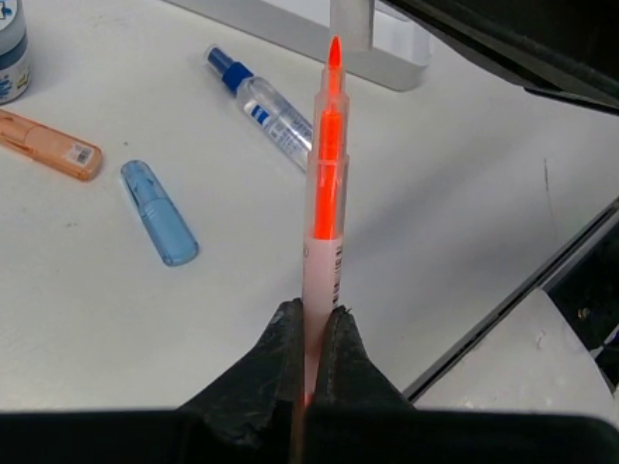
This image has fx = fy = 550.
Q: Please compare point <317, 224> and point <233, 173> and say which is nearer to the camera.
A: Point <317, 224>.
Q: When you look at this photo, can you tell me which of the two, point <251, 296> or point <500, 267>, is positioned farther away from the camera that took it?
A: Point <500, 267>, I'd say.
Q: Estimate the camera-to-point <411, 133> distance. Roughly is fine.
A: 54 cm or so.
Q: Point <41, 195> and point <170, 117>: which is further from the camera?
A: That would be point <170, 117>.
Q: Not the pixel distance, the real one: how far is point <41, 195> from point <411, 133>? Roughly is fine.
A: approx 33 cm
